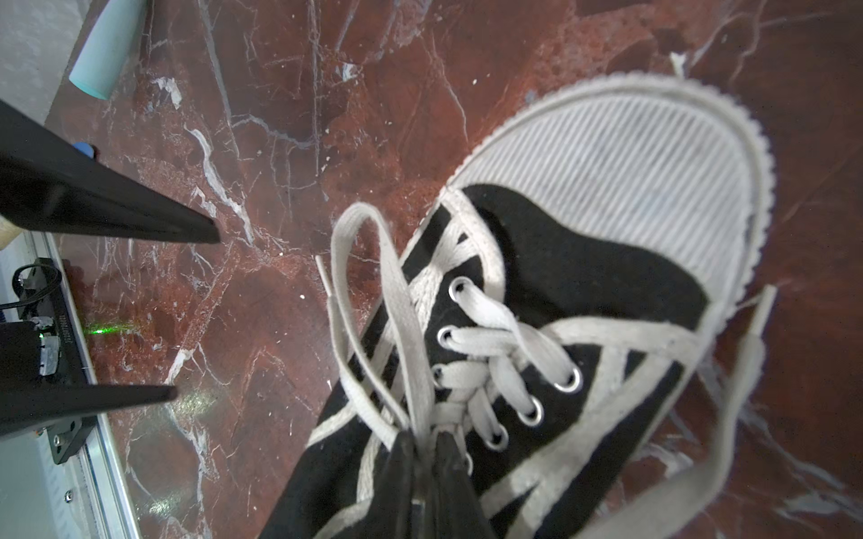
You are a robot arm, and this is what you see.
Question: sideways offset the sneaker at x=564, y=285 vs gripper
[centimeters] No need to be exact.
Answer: Right by 4 cm.

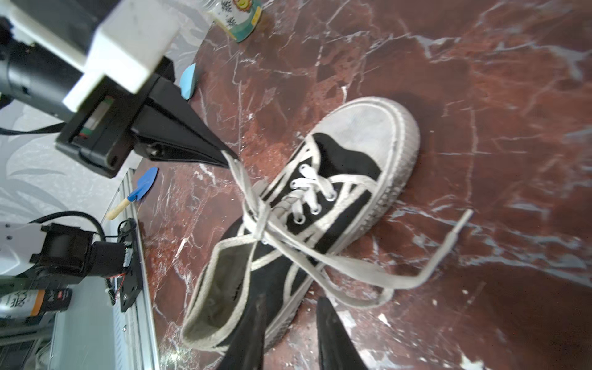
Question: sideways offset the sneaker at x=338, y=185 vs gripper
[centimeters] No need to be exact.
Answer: Right by 4 cm.

